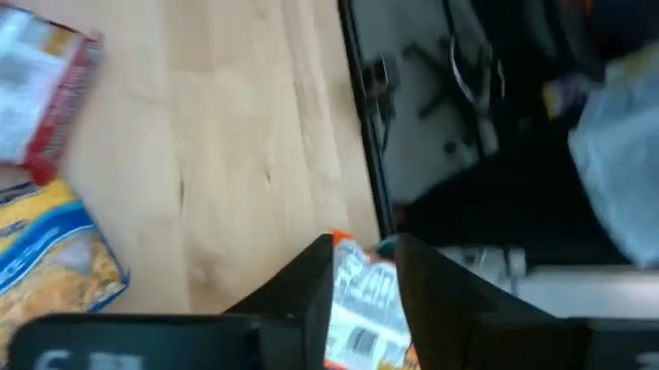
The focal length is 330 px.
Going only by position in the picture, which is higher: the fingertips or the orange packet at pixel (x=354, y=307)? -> the fingertips
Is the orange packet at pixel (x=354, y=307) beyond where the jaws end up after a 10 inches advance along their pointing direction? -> no
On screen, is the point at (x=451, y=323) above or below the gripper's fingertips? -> below
